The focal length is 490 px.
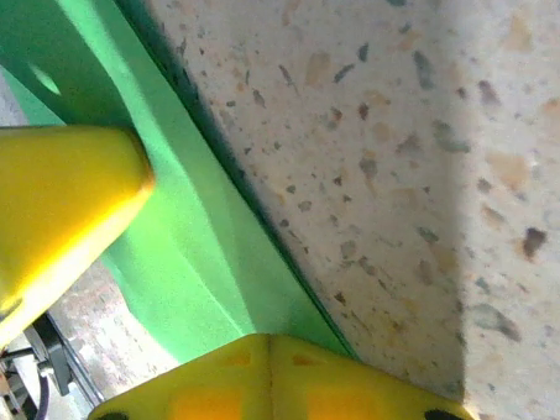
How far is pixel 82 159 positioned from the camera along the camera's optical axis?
96 mm

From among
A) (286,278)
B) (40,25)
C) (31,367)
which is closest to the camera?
(286,278)

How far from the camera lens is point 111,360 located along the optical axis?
8.86 inches

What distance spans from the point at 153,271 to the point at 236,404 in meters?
0.064

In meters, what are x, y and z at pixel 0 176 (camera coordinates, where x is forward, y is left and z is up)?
(0.088, 0.052, 0.006)

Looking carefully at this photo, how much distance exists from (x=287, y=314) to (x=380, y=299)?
22mm

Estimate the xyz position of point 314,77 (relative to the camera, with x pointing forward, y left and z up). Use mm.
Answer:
(60, -4, 17)

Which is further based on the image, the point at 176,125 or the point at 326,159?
the point at 176,125

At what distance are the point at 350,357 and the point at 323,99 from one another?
4.3 centimetres

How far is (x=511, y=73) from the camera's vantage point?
43 millimetres

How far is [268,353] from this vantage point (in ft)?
0.271

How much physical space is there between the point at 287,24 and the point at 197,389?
0.053 meters

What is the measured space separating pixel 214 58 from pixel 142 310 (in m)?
0.094

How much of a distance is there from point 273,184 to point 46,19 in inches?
2.64

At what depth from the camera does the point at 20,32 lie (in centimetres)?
11.1

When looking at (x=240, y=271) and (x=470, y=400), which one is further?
(x=240, y=271)

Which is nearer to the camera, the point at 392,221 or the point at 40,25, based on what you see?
the point at 392,221

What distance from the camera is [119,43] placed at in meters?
0.089

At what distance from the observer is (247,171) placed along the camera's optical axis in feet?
0.262

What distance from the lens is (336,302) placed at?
3.02 inches

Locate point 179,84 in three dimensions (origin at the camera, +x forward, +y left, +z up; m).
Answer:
(0.084, 0.018, 0.022)

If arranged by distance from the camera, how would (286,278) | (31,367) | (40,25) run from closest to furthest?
(286,278)
(40,25)
(31,367)

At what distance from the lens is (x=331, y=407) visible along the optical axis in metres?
0.070
